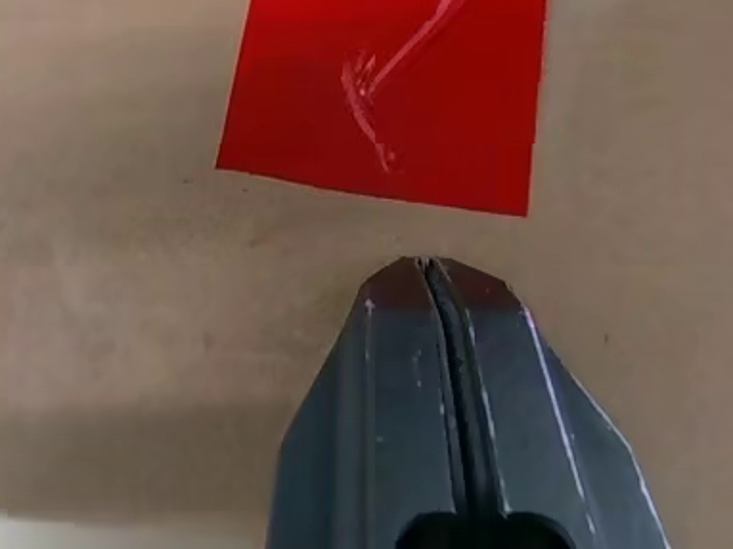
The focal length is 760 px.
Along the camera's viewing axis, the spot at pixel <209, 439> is 4.0 in out.
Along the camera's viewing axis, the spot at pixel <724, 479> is 3.9 in out.
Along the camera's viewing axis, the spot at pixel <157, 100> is 4.3 in out.
